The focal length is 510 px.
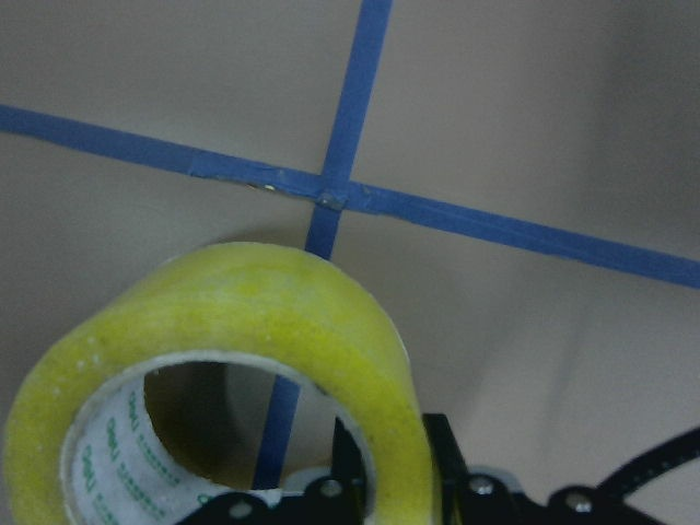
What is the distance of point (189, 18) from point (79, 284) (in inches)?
4.00

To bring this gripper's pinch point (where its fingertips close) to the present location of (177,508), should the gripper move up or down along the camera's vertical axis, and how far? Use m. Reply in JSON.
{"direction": "down", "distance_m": 0.026}

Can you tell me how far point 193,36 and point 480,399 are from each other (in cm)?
16.6

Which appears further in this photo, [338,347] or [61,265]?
[61,265]

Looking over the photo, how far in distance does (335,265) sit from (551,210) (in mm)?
80

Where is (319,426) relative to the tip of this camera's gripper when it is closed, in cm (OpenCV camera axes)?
(-2.4, 0.4, 3.3)

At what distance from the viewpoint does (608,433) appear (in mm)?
195

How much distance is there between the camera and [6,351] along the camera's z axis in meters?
0.189

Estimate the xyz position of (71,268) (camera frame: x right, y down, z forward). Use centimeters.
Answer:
(-10.1, 0.1, 18.3)

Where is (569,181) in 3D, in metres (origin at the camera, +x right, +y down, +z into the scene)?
(0.077, -0.030, 0.180)

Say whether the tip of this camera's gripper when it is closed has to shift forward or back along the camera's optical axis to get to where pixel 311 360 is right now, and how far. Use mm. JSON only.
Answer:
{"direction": "back", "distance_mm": 34}

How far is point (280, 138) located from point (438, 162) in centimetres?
5.6

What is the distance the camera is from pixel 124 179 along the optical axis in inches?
7.02

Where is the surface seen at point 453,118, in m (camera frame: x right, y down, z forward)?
(0.035, -0.051, 0.176)

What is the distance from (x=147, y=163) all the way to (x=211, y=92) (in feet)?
0.110

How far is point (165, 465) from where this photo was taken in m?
0.184

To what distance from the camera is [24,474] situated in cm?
12.9

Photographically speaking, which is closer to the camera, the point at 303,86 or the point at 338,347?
the point at 338,347

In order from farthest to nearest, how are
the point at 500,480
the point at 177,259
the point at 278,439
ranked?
the point at 278,439, the point at 177,259, the point at 500,480

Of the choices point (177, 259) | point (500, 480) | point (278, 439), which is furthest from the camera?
point (278, 439)

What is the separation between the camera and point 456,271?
185 mm

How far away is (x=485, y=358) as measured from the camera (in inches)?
7.49

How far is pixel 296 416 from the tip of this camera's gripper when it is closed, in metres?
0.046

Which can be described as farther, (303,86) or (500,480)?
(303,86)

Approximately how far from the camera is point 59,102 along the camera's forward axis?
17.4 centimetres

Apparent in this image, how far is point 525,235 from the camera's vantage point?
0.601 feet

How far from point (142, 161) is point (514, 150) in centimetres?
13.0
